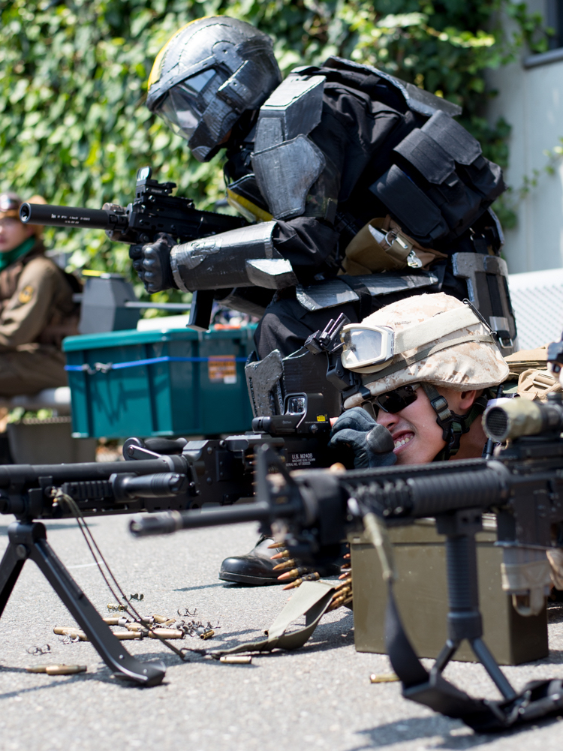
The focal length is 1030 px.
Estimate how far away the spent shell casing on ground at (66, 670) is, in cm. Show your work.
Endpoints: (45, 670), (87, 669)
Real size ≈ 9.7 cm
Size in pixels = √((87 - 45)² + (670 - 669)²) = 42 px
Depth = focal length × real size / size in pixels = 1030 × 9.7 / 42 = 237.9 cm
